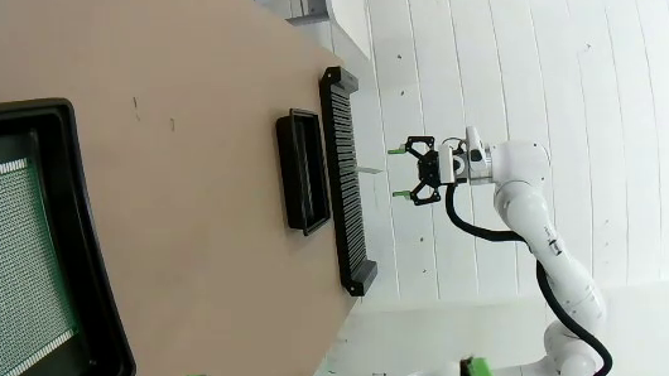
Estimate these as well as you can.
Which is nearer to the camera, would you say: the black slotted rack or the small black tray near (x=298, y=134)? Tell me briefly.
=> That's the small black tray.
